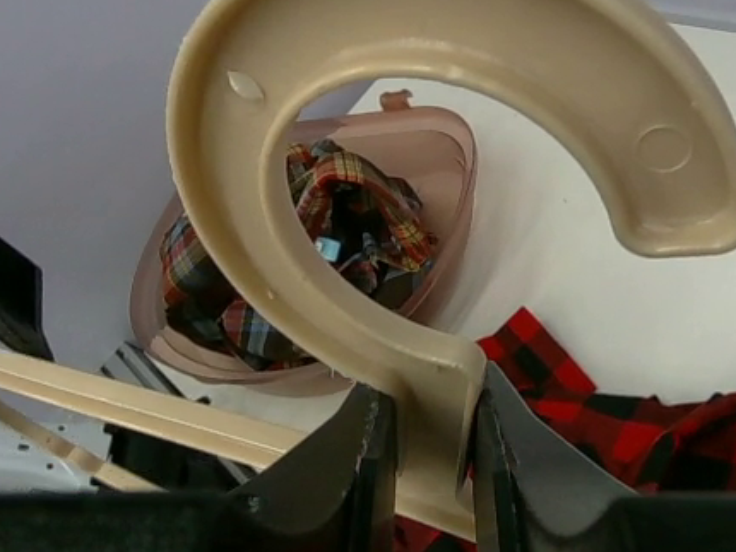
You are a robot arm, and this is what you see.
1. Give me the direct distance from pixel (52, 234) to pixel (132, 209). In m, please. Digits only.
0.10
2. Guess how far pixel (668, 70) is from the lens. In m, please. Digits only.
0.07
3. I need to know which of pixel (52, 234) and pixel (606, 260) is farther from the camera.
pixel (52, 234)
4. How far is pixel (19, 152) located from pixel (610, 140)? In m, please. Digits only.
0.83
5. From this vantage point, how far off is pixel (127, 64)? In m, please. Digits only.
0.82
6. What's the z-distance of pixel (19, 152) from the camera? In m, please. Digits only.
0.79
